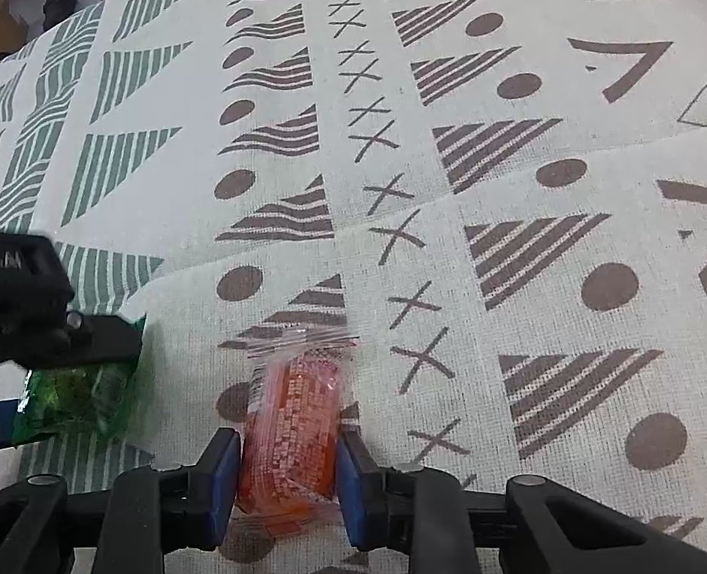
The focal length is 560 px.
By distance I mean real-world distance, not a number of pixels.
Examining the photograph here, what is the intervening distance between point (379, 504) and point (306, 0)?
0.902ft

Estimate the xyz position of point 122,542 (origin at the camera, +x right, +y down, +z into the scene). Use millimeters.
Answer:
(-30, 34, 64)

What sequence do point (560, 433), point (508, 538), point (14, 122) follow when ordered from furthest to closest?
point (14, 122) → point (560, 433) → point (508, 538)

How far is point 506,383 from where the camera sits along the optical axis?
0.15 metres

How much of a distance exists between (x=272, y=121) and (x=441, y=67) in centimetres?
7.7

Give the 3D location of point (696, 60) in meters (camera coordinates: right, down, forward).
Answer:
(0.134, -0.087, 0.174)

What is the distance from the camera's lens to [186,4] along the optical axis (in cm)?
33.5

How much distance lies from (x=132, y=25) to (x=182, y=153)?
0.18 meters

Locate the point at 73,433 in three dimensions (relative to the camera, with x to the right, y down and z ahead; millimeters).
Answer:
(-103, 54, 184)

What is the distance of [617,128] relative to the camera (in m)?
0.17

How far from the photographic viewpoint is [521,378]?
0.15 metres

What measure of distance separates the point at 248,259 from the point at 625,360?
0.13m

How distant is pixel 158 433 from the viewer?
177 millimetres

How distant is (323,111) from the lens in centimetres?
23.1

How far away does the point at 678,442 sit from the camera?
0.12 metres

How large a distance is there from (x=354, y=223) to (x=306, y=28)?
134 millimetres

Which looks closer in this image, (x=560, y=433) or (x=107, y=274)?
(x=560, y=433)

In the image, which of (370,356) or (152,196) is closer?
(370,356)

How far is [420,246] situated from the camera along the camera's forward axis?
7.19 inches

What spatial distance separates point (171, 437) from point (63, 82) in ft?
1.00

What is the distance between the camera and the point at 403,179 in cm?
19.8

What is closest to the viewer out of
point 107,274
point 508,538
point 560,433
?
point 508,538

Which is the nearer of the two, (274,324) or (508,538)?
(508,538)
